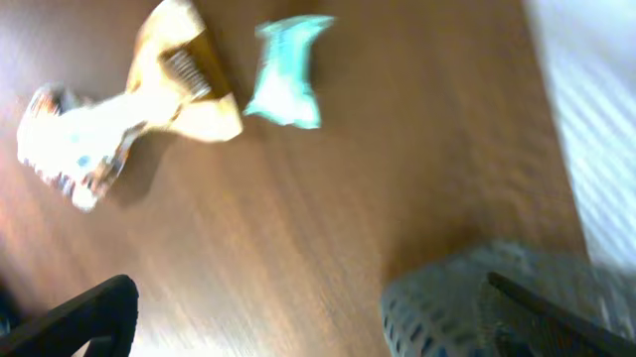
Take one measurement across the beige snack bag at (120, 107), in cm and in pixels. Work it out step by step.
Real span ≈ 23.6 cm
Edge pixels: (20, 159), (216, 59)
Apparent span = √((216 − 20)² + (159 − 59)²) = 220 px
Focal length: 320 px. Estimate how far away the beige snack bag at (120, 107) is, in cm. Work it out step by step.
Distance from the camera = focal length × real span ÷ apparent span = 320 × 23.6 ÷ 220 = 34.3 cm
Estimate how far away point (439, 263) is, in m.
0.457
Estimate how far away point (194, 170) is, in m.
0.380
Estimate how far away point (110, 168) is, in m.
0.330
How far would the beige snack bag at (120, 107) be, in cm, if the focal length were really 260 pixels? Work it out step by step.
Distance from the camera = focal length × real span ÷ apparent span = 260 × 23.6 ÷ 220 = 27.9 cm
